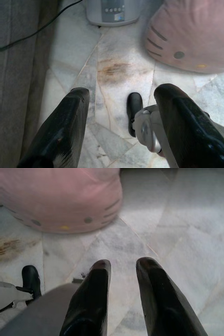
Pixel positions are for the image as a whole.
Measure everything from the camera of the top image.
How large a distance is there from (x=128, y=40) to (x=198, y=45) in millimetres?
293

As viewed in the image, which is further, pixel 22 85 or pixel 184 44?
pixel 184 44

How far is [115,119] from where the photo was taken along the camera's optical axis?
63.4 cm

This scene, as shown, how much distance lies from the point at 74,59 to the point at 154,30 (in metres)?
0.367

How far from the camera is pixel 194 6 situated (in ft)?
1.179

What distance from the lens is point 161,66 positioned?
62.8 centimetres

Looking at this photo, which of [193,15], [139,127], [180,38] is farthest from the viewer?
[180,38]

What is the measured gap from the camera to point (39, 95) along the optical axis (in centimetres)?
53.7

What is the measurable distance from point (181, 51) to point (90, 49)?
0.376m

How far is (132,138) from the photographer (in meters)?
0.628

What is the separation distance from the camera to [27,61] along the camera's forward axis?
39.0cm

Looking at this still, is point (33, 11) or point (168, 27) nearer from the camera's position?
point (33, 11)

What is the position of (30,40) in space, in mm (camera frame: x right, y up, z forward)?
(-224, 120, 383)

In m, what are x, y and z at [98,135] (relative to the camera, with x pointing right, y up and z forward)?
(-0.063, -0.230, 0.635)

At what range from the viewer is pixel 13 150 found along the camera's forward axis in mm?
385

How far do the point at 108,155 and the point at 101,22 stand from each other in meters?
0.587

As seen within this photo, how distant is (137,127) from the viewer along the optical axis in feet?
1.076
